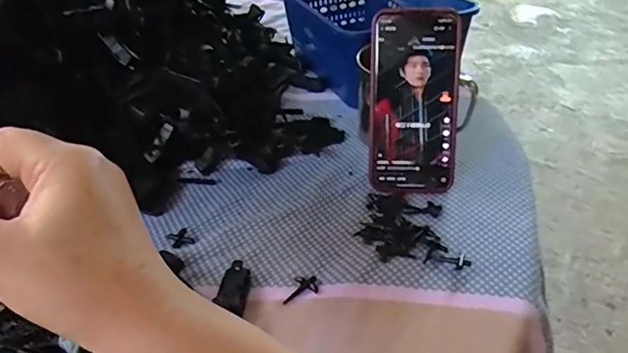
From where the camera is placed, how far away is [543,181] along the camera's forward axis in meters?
1.797

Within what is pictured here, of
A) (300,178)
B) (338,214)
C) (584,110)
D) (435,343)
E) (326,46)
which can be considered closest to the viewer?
(435,343)

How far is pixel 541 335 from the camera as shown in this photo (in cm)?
38.1

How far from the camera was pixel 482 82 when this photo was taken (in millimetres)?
2437

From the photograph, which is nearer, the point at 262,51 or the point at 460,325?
the point at 460,325

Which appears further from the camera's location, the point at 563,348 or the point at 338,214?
the point at 563,348

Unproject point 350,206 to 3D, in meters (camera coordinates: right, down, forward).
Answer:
(0.033, 0.027, 0.455)

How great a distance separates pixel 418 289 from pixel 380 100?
0.567 ft

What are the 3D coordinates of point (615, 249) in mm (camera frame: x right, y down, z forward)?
(892, 217, 1499)

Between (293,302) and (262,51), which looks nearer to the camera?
(293,302)

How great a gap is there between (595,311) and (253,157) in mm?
1184

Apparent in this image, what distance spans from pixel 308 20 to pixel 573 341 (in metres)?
1.052

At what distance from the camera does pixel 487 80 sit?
2466 mm

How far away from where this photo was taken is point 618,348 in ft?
4.004

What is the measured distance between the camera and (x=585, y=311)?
1.310 m

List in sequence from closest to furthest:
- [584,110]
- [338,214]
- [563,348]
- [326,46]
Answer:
[338,214] < [326,46] < [563,348] < [584,110]

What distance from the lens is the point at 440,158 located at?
45.9 centimetres

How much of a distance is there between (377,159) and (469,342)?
0.184m

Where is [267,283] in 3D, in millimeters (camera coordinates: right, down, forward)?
(-35, 81, 387)

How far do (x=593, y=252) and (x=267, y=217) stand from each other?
1376 mm

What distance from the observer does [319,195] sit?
1.546 ft

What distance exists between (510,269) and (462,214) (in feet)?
0.224

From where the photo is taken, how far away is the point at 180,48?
574 mm
